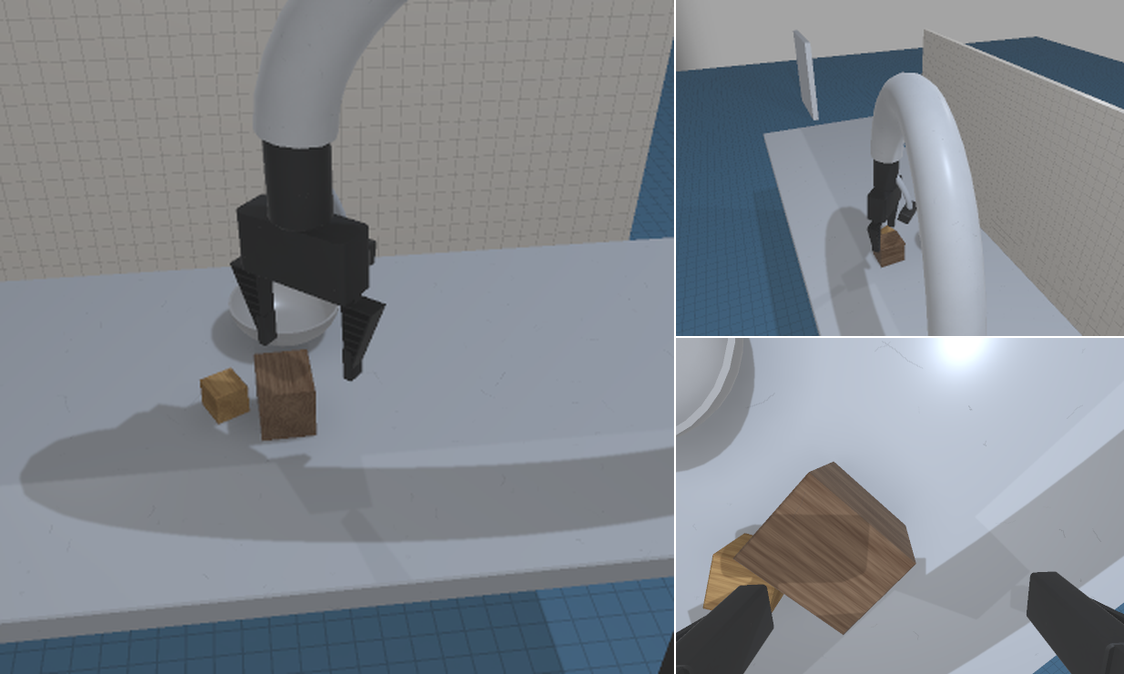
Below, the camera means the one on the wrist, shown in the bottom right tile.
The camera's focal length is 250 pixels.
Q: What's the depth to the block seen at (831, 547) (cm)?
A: 11.7 cm
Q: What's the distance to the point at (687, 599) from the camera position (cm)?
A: 18.2 cm
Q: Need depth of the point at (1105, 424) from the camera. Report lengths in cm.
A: 17.1 cm
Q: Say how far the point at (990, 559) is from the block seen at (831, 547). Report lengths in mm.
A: 128 mm
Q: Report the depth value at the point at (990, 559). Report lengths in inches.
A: 7.5 in
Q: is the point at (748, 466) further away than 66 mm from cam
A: yes
